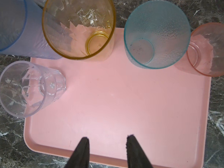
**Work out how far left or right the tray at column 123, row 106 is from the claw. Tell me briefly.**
Just about 34 millimetres to the right.

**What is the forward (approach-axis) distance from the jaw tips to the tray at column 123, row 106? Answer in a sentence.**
The tray at column 123, row 106 is 144 millimetres ahead.

